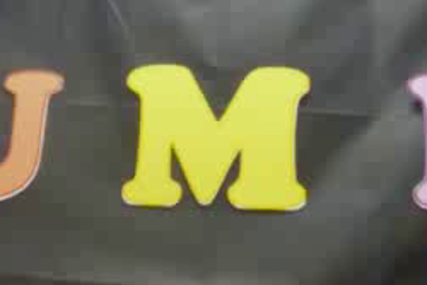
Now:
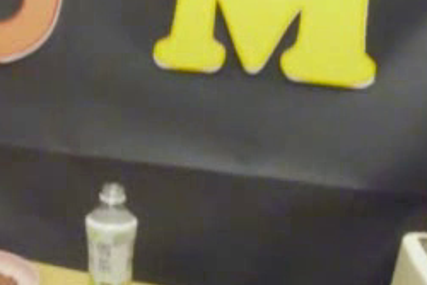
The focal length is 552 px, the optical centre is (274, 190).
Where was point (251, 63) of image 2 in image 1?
[204, 197]
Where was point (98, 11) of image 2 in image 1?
[73, 157]
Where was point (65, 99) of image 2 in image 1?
[51, 231]
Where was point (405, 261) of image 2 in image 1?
out of view
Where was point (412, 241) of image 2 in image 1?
out of view
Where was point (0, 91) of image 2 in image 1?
out of view
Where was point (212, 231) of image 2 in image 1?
out of view
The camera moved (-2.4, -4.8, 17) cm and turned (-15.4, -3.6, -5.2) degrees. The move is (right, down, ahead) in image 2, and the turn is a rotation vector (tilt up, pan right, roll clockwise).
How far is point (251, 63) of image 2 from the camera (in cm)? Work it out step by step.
In image 1: (204, 197)
Lens distortion: too large to triangulate
Depth by eye: about 80.0 cm
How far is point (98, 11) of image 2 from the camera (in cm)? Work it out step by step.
In image 1: (73, 157)
Lens distortion: too large to triangulate
Depth by eye: about 78.3 cm
